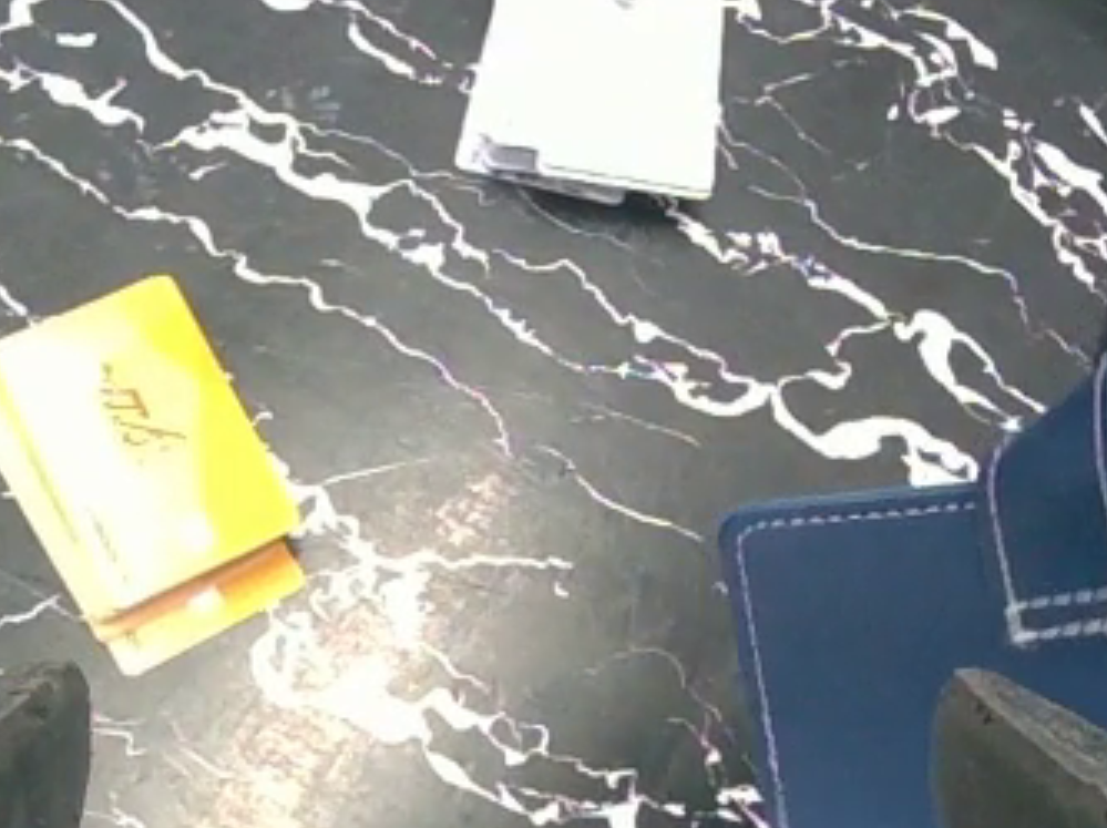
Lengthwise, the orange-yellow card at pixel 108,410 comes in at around 0.098 metres.
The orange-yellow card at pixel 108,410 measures 0.064 metres across.
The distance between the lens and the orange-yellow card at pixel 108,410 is 0.388 metres.
